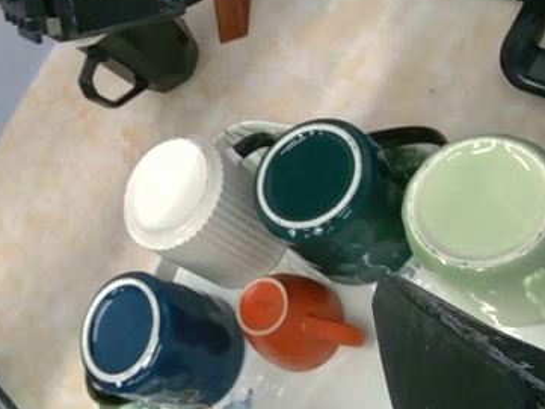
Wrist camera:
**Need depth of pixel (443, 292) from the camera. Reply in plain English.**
Pixel (443, 292) lies at roughly 41.6 cm from the camera.

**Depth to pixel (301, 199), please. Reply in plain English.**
The depth of pixel (301, 199) is 39.4 cm.

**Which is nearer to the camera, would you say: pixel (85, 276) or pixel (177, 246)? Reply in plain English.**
Of pixel (85, 276) and pixel (177, 246), the one in front from the camera's view is pixel (177, 246).

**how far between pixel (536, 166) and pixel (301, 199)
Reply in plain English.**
Measured in 3D, the distance from pixel (536, 166) to pixel (301, 199) is 12.8 cm.

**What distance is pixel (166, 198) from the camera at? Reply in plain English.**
The image puts pixel (166, 198) at a depth of 43.5 cm.

